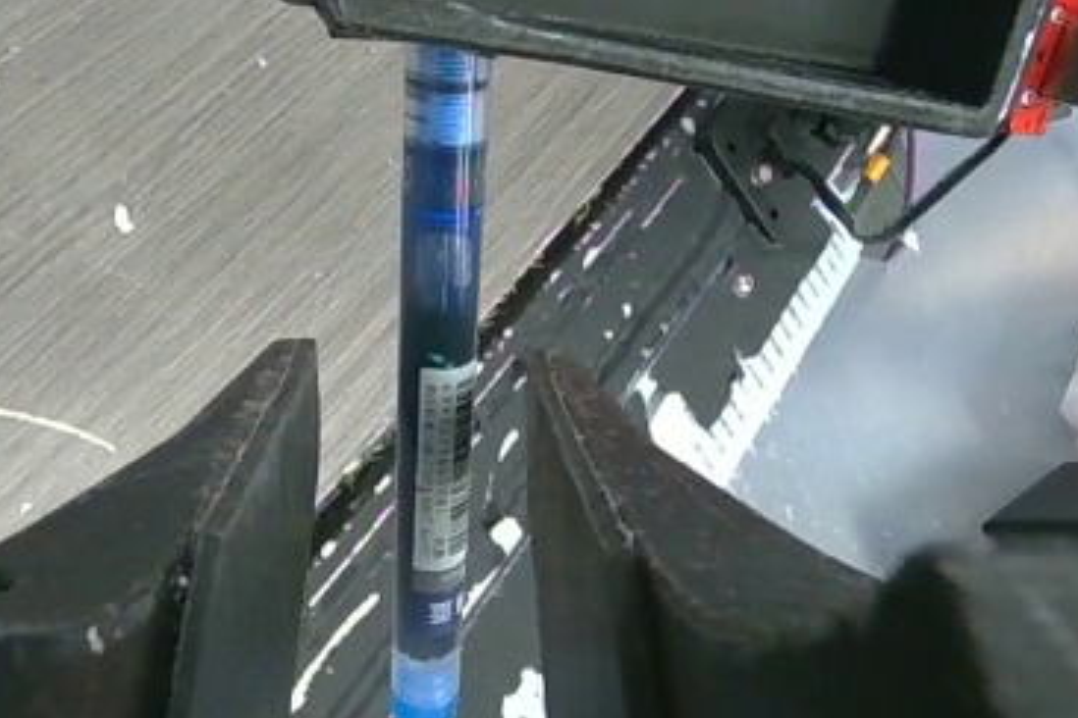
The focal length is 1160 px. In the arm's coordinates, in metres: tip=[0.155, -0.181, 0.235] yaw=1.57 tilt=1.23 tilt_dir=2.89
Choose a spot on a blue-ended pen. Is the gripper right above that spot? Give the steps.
Blue-ended pen: pixel (443, 154)
Where the gripper would land: (416, 362)
Error right in the image: about -0.013 m, ignoring height (the point only appears right of the landing spot because of the viewpoint)
Error up in the image: about 0.019 m
Image right, in the arm's axes = (cos(yaw), sin(yaw)) = (cos(1.57), sin(1.57)) = (0.001, 1.000)
Image up, in the arm's axes = (-sin(yaw), cos(yaw)) = (-1.000, 0.001)
Move = error right * image right + error up * image up = -0.013 * (0.001, 1.000) + 0.019 * (-1.000, 0.001) = (-0.019, -0.013) m
Goal = tip + move = (0.155, -0.181) + (-0.019, -0.013) = (0.136, -0.194) m
Length of the move = sqrt((-0.019)^2 + (-0.013)^2) = 0.023 m
Lined up (within 0.02 m)? 0.023 >= 0.02, so no
